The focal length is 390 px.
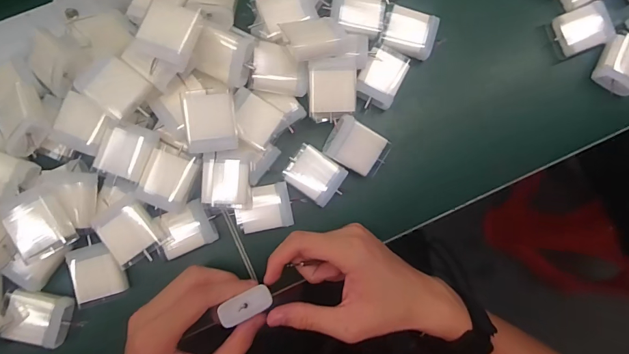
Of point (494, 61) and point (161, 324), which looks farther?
point (494, 61)

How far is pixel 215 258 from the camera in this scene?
384 mm

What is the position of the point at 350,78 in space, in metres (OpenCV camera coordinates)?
(0.031, -0.086, 0.340)

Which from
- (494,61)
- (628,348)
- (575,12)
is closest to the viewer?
(575,12)

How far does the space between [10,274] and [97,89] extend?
0.181 meters

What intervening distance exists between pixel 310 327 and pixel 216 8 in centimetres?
28.0

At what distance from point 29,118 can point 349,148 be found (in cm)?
27.4

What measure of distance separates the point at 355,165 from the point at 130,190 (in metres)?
0.201

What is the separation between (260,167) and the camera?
1.185 ft

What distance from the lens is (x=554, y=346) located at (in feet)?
3.516

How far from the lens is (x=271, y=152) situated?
1.184 feet

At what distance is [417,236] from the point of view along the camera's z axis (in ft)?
2.018

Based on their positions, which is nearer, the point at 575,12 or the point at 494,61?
the point at 575,12

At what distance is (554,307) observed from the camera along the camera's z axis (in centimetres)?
106.3

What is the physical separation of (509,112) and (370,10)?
0.204 metres

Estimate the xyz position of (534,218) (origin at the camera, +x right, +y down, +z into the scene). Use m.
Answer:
(0.578, 0.109, 1.019)

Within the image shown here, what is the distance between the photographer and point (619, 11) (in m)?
0.408

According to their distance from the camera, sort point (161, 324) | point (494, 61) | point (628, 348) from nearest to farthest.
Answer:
1. point (161, 324)
2. point (494, 61)
3. point (628, 348)

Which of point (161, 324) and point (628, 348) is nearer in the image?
point (161, 324)

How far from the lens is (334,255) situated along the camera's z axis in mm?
303

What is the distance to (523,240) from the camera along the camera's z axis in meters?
1.041

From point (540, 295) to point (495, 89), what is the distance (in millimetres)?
841

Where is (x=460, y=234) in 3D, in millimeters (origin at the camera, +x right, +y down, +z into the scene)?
(408, 162, 1084)
